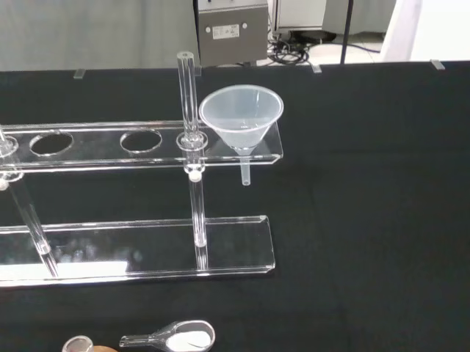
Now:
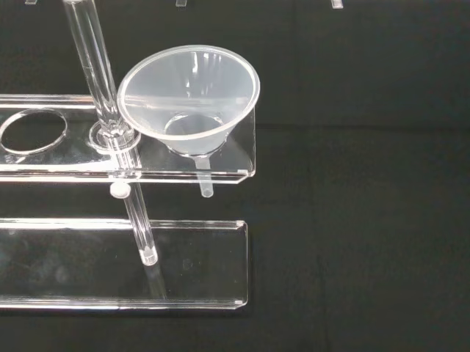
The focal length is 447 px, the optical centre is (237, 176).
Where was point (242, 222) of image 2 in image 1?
[264, 216]
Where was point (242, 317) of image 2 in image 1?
[272, 277]
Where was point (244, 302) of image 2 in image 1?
[272, 266]
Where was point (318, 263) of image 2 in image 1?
[322, 240]
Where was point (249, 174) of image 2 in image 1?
[279, 156]
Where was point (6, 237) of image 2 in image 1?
[94, 235]
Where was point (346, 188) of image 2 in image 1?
[337, 191]
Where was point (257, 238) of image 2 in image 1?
[276, 227]
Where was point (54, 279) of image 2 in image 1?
[133, 259]
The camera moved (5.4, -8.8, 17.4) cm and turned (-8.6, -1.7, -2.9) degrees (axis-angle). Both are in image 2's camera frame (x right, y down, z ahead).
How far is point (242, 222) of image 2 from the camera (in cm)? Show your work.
Match in image 1: (264, 216)
Lens distortion: small
Corrected for the turn = (264, 216) rotated by (8.6, 1.7, 2.9) degrees = (277, 150)
Shift in y = 150 - 222 = -72 px
Pixels from centre = 150 - 176 = -26 px
Depth = (focal length * move down - pixels from centre * move ahead) / shift = (447 * (-8.8) - (-26) * 17.4) / (-72) = (-3933.6 - (-452.4)) / (-72) = -3481.2 / (-72) = 48.3 cm
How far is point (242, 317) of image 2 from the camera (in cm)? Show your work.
Match in image 1: (272, 277)
Lens distortion: small
Corrected for the turn = (272, 277) rotated by (8.6, 1.7, 2.9) degrees = (281, 210)
Shift in y = 210 - 317 = -107 px
Pixels from centre = 210 - 176 = 34 px
Depth = (focal length * move down - pixels from centre * move ahead) / shift = (447 * (-8.8) - 34 * 17.4) / (-107) = (-3933.6 - 591.6) / (-107) = -4525.2 / (-107) = 42.3 cm
